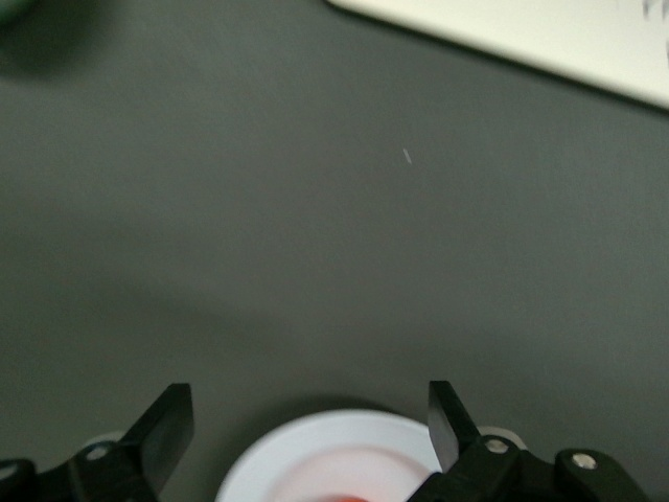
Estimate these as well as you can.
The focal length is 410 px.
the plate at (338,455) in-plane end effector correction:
Right 0.4 in / down 4.3 in
